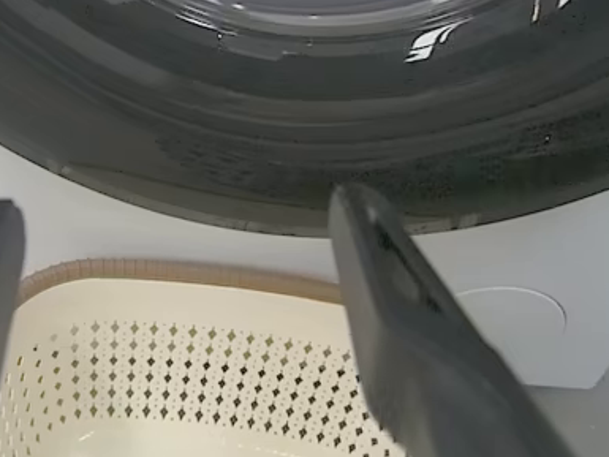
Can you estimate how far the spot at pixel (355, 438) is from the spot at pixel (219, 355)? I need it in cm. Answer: ~10.8 centimetres
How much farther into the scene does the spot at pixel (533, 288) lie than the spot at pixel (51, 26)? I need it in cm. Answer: ~20.9 centimetres
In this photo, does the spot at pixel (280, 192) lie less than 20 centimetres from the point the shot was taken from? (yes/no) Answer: No
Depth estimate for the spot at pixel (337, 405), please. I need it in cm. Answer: ~53.4 centimetres
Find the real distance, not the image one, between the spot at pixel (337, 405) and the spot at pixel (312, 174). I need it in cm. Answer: ~21.5 centimetres
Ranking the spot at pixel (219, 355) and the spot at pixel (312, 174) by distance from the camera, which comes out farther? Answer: The spot at pixel (219, 355)
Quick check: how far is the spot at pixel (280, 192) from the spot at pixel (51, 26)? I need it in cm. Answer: ~13.3 centimetres
